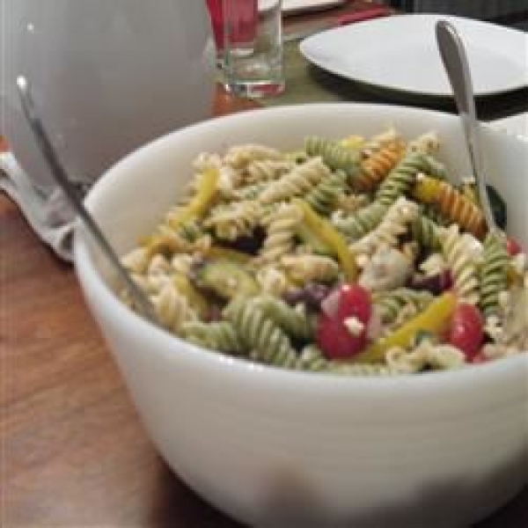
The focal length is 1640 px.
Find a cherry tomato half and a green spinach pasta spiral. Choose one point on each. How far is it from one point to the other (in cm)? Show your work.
Cherry tomato half: at (466, 330), depth ≈ 72.9 cm
Green spinach pasta spiral: at (493, 272), depth ≈ 77.1 cm
Gap across the image ≈ 3.1 cm
Depth gap = 77.1 - 72.9 = 4.2 cm
Straight-line distance = √(gap across the image² + depth gap²) = √(3.1² + 4.2²) = 5.2 cm
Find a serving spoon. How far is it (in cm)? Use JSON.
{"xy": [78, 201], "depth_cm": 74.4}
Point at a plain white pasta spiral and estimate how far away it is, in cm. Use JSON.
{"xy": [462, 262], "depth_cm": 77.7}
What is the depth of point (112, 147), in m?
1.010
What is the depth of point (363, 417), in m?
0.654
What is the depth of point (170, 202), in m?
0.852
